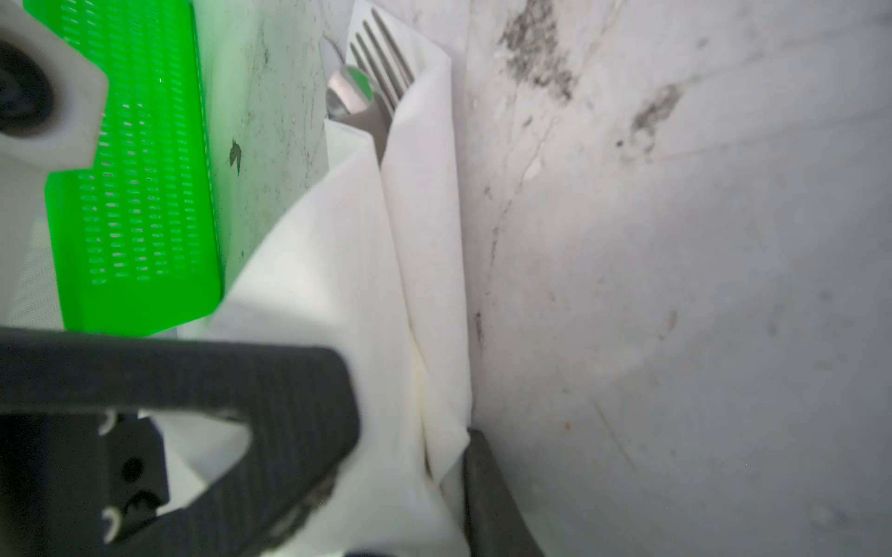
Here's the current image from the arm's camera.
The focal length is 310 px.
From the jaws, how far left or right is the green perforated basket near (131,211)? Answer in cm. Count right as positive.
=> -24.2
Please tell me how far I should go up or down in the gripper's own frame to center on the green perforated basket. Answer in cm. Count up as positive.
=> +1.5
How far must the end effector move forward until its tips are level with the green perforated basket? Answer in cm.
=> 18.1
